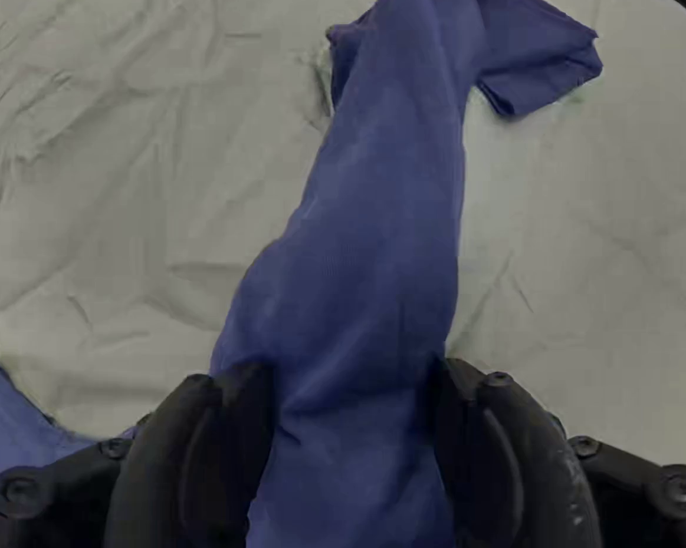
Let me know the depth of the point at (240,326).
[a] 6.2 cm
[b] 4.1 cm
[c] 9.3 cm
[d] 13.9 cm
c
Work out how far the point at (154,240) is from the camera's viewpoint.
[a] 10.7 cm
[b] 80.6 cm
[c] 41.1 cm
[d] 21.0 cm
a
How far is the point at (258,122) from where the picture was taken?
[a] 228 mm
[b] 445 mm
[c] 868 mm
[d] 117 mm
d
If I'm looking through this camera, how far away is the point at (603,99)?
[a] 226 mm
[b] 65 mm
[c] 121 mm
c
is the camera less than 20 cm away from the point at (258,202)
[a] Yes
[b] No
a
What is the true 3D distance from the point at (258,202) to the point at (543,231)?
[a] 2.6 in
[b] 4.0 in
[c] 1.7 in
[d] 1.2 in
b
